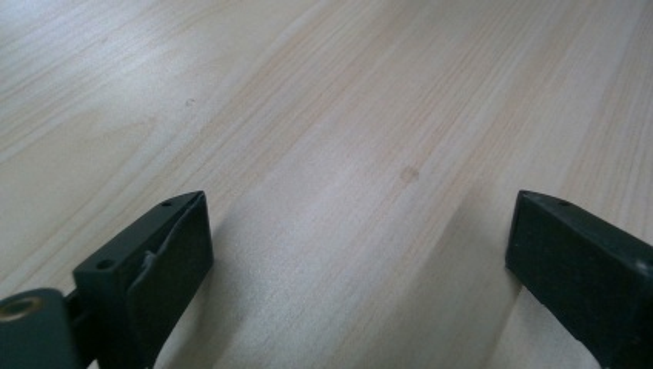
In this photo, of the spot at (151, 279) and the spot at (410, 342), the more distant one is the spot at (410, 342).
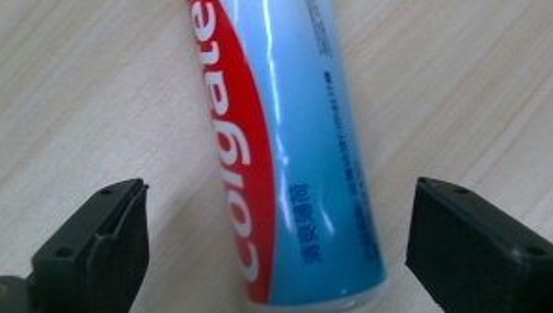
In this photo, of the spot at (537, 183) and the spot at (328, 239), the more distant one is the spot at (537, 183).
